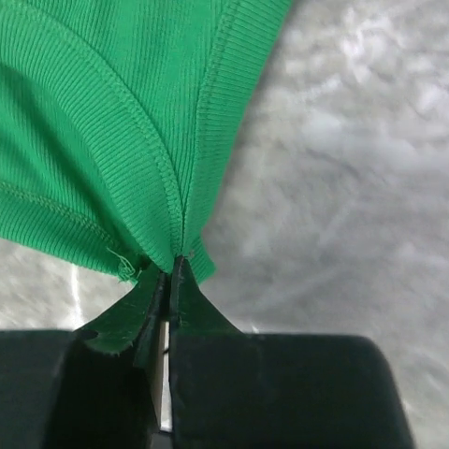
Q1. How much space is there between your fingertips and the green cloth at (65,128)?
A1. 7.3 centimeters.

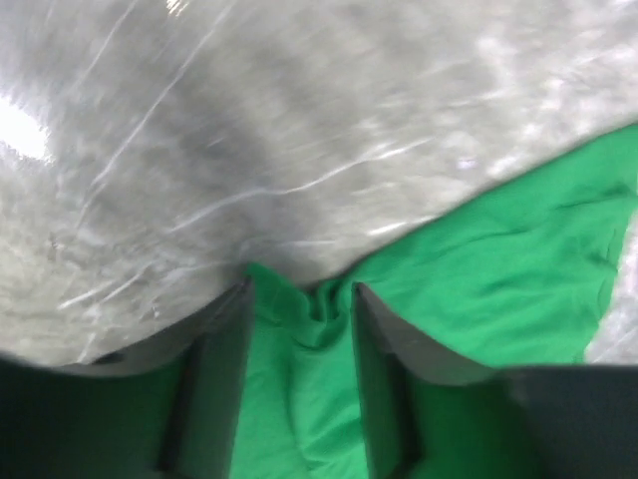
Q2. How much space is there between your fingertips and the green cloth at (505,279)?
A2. 18.9 centimeters.

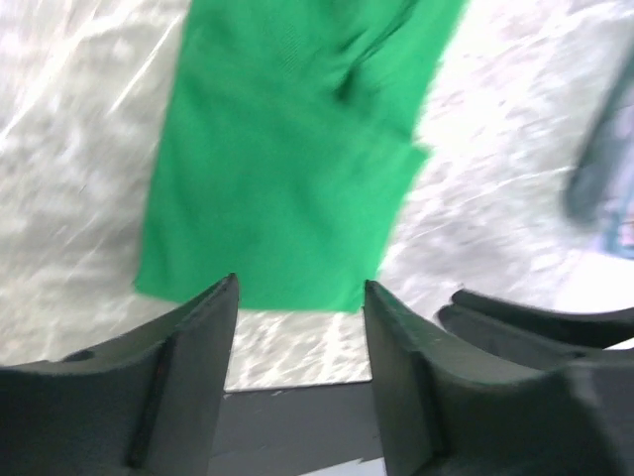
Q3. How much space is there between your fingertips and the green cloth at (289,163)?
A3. 11.7 centimeters.

